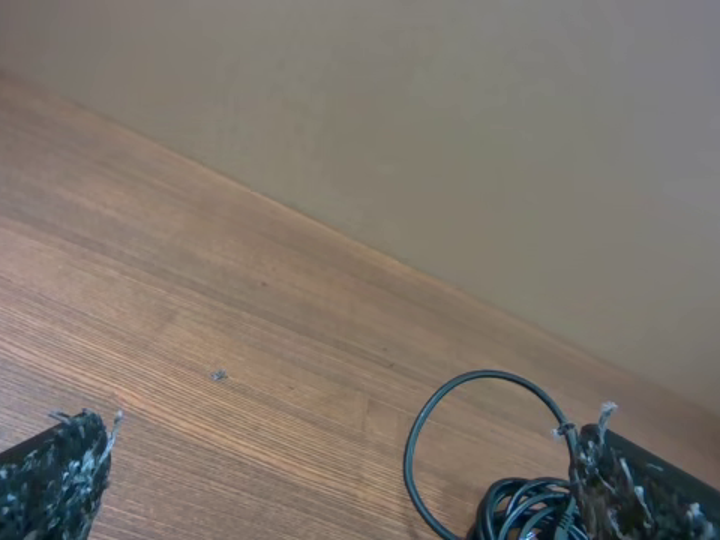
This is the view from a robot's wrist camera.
Between the plain beige wall at 543,150 and the point at 680,335, the greater distance from the camera belongs to the point at 680,335.
The distance between the lens and the point at 408,468 is 0.332 metres.
Of the point at 455,84 and the point at 254,512, the shallower in depth is the point at 254,512.
Measured point to point, the plain beige wall at 543,150 and the point at 129,144 are 0.485 metres apart.
Between the point at 129,144 and the point at 528,291, the one lying at greater depth is the point at 528,291.
